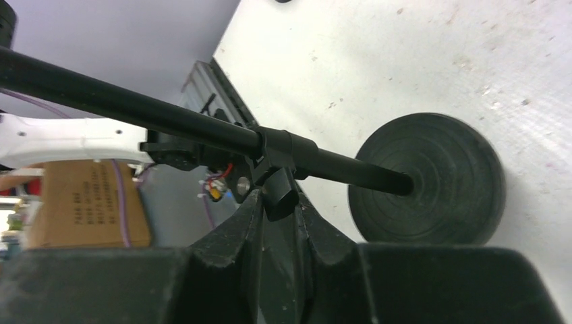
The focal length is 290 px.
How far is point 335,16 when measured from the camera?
1.315 ft

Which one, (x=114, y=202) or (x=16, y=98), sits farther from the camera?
(x=114, y=202)

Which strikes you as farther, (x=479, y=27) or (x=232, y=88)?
(x=232, y=88)

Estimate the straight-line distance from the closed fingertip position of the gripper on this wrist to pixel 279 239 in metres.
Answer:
0.281

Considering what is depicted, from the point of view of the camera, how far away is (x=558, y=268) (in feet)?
0.682

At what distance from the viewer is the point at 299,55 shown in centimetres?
44.2

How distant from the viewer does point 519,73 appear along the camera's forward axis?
0.788 feet

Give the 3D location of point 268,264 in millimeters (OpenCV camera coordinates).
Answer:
(-22, 148, 421)

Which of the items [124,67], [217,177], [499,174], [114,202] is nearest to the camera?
[499,174]

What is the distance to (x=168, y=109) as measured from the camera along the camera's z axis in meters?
0.116

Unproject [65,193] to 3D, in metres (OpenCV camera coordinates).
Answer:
(-0.554, 0.081, 0.734)

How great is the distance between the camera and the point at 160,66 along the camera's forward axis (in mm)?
665

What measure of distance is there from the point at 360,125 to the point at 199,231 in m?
0.392

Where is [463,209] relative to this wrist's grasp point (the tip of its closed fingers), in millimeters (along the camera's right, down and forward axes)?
(123, 14, 46)

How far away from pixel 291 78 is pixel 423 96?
0.209 metres

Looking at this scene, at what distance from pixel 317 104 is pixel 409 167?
0.670 feet

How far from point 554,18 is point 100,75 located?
0.724m

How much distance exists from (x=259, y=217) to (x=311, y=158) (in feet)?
0.174

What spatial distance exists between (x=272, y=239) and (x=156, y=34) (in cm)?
49.7

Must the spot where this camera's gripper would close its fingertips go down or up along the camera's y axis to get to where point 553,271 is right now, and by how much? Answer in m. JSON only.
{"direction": "down", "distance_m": 0.061}

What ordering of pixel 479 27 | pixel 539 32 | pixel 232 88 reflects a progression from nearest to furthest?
pixel 539 32 → pixel 479 27 → pixel 232 88

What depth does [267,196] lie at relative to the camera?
127mm

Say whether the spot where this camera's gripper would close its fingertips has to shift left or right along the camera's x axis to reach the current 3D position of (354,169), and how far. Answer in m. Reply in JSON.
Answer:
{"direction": "right", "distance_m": 0.046}

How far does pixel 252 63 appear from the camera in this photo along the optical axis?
0.535 metres

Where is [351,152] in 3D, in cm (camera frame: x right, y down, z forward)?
(8.1, -1.1, 35.0)

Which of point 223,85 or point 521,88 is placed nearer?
point 521,88

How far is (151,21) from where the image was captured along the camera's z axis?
1.950ft
